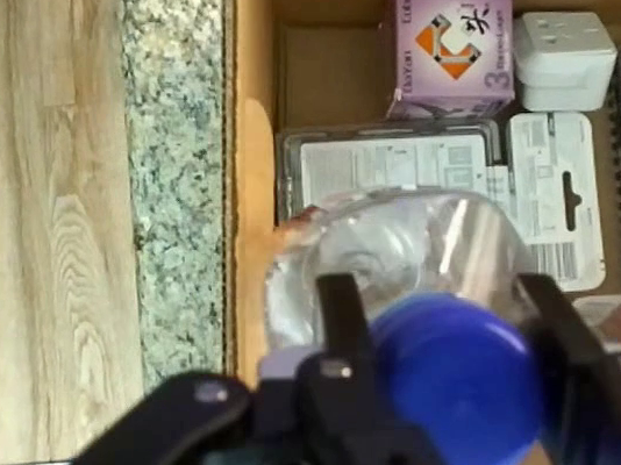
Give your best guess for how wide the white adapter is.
5.0 centimeters

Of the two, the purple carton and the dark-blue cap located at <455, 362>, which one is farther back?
the purple carton

